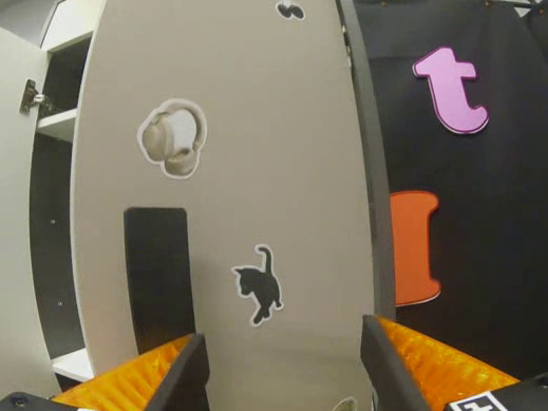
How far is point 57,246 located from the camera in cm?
51.5

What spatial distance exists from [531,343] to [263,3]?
3.475ft

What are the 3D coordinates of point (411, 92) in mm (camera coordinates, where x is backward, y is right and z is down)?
(-807, 370, -338)

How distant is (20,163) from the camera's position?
1.397 feet

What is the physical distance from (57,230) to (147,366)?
0.524 m

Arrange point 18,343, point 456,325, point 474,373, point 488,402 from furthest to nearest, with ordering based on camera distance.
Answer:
point 456,325
point 18,343
point 474,373
point 488,402

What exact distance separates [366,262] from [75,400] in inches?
10.74

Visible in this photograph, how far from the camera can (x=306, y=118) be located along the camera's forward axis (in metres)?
0.279

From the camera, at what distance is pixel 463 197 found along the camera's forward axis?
759 millimetres

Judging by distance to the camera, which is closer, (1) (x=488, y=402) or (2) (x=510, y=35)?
(1) (x=488, y=402)

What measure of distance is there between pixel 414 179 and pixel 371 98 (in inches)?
20.84

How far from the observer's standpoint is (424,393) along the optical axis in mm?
85

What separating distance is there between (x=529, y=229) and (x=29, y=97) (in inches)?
45.22

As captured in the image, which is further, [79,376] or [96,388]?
[79,376]

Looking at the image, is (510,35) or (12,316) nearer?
(12,316)

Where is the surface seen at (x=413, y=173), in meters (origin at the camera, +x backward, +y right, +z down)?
(-0.789, 0.348, -0.086)

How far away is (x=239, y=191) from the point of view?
0.231 metres

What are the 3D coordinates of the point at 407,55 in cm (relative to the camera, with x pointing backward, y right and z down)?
(-82.0, 38.2, -47.7)

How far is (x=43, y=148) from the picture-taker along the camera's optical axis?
0.482 m

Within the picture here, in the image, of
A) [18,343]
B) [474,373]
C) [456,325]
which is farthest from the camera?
[456,325]

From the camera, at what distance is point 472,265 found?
738 mm

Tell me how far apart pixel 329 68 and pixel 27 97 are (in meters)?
0.481

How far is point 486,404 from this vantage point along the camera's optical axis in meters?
0.066
